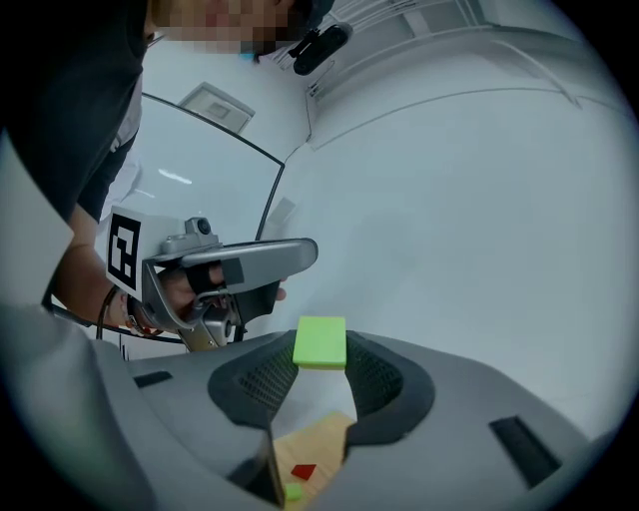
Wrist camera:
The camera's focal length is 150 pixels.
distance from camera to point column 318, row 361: 0.09 metres.
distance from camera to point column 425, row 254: 0.37 metres.
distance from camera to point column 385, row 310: 0.40 metres.
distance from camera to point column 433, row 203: 0.38 metres.
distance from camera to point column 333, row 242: 0.61 metres.
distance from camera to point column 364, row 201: 0.56 metres.
